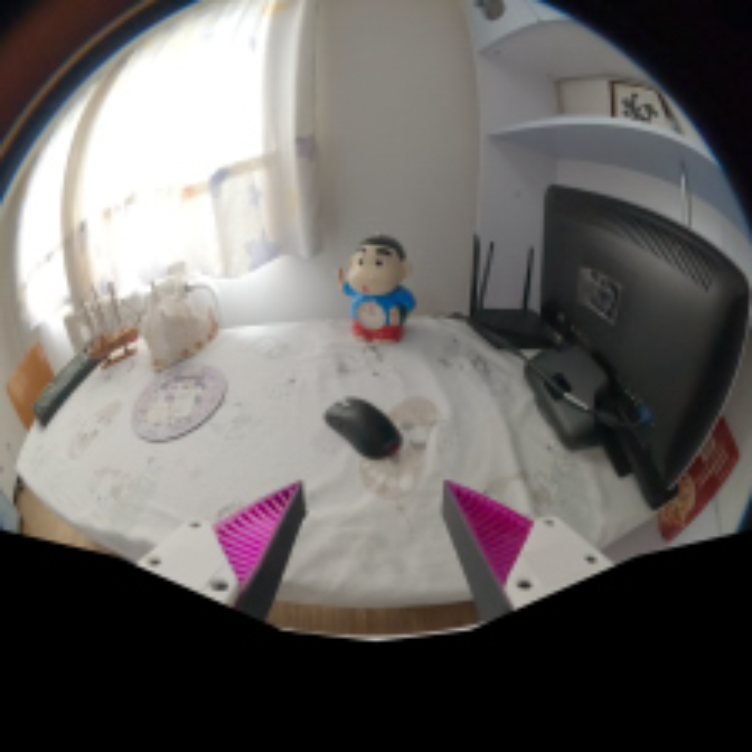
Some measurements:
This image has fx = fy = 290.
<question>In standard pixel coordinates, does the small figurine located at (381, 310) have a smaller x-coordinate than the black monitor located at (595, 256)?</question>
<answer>Yes</answer>
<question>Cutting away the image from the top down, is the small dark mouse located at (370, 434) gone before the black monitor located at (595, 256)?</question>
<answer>No</answer>
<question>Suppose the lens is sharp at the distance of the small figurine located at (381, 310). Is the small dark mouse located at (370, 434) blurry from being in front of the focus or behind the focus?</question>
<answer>In front of the focus</answer>
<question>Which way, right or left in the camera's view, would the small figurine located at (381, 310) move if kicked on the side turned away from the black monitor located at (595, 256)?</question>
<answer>Right</answer>
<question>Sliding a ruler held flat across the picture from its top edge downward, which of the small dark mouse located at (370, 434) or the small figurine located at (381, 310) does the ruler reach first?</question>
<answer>The small figurine</answer>
